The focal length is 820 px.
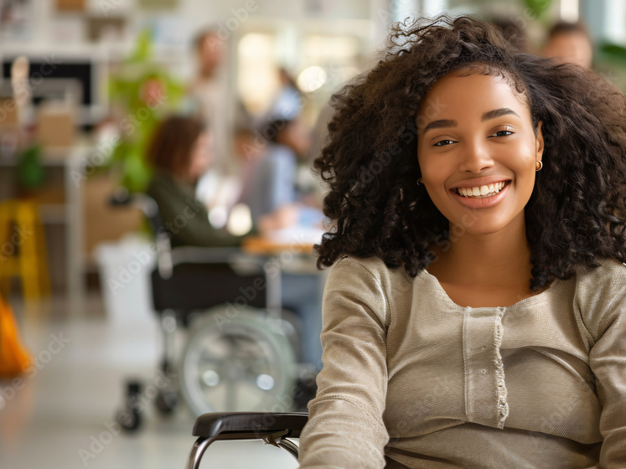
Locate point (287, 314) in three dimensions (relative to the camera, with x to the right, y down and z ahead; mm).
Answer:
(-109, 337, 3466)

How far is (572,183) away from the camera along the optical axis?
4.16ft

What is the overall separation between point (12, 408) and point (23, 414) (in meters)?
0.11

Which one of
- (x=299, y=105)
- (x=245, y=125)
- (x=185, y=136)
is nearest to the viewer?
(x=185, y=136)

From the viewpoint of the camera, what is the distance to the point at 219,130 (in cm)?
740

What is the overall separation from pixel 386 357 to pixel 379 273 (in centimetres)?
13

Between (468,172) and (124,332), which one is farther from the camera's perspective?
(124,332)

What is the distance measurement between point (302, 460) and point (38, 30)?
7005 millimetres

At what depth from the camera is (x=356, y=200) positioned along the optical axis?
1308 millimetres

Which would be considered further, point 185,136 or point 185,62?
point 185,62

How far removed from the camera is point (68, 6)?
7225 mm

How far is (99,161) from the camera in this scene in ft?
21.0

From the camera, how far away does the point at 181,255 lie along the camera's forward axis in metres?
3.23

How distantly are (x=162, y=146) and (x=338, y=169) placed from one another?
2248 mm

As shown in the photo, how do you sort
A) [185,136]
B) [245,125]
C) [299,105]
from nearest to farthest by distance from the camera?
1. [185,136]
2. [299,105]
3. [245,125]

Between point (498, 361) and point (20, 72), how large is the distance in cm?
662

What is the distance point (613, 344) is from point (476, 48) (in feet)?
1.53

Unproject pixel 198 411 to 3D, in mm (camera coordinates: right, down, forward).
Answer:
(-428, 661, 3080)

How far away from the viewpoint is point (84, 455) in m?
2.84

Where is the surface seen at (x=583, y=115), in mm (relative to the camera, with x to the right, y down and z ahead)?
(418, -183, 1256)

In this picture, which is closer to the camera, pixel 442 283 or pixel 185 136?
pixel 442 283

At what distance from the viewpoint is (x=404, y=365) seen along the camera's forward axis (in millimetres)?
1192

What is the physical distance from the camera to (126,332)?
5.20 m
